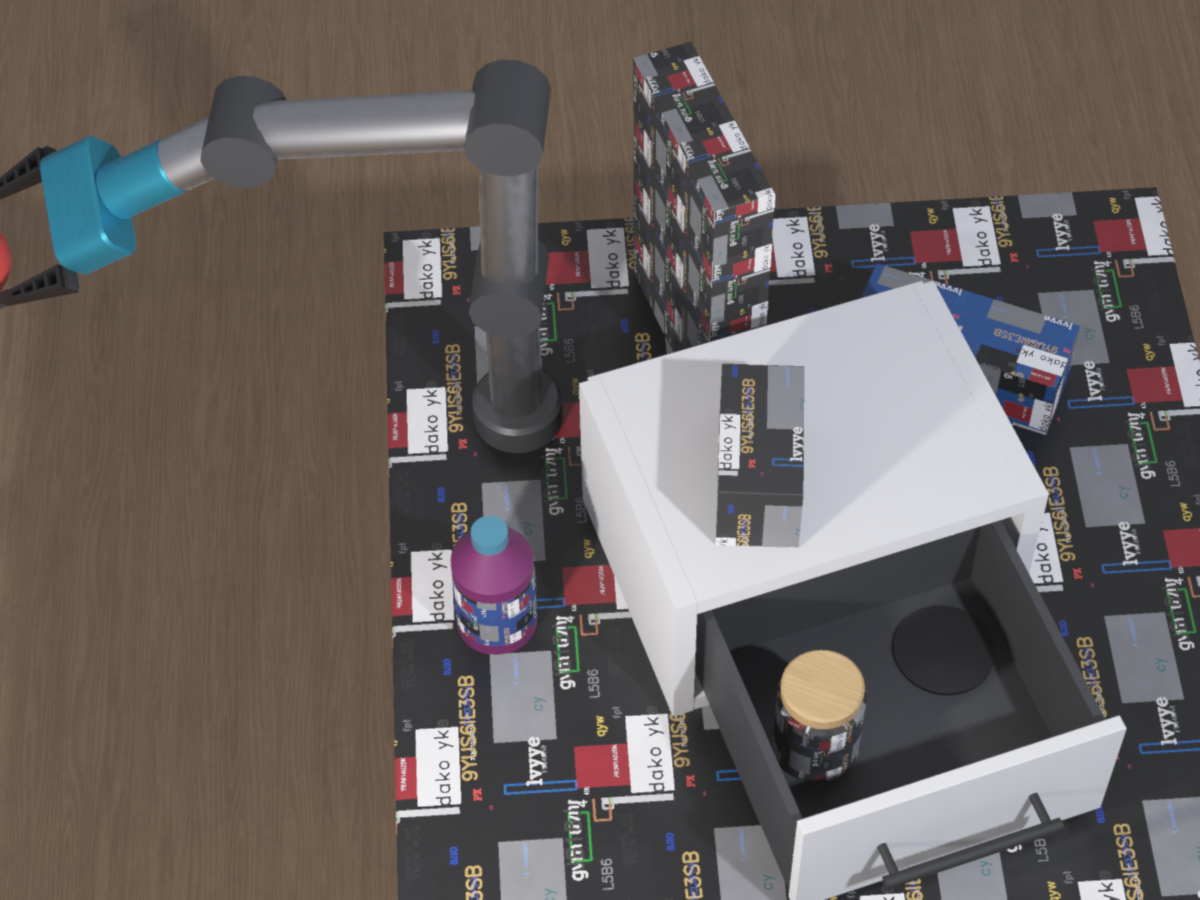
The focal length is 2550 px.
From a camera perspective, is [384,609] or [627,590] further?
[384,609]

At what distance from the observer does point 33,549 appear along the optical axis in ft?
10.612

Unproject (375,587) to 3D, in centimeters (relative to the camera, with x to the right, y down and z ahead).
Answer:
(-28.2, 17.3, 319.6)

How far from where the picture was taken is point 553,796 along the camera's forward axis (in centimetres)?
209.3

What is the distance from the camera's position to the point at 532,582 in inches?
83.48

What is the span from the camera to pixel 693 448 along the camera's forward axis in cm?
207.6

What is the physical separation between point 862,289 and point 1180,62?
4.862 feet

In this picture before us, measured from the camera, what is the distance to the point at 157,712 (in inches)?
122.01

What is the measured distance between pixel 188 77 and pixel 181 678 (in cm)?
99.9

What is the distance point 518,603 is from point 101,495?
1301 mm

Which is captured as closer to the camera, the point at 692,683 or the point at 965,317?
the point at 692,683

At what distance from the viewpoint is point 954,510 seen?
2039 millimetres

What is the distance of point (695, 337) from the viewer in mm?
2251

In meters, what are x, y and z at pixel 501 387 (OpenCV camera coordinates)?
(-0.086, -0.055, 2.234)

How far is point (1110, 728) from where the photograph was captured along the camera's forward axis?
6.392 ft

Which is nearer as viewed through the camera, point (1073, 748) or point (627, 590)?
point (1073, 748)

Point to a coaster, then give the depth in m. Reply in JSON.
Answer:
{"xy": [944, 650], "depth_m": 2.138}

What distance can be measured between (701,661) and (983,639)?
0.244 m

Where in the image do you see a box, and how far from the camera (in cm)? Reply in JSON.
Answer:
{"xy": [696, 205], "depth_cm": 211.1}
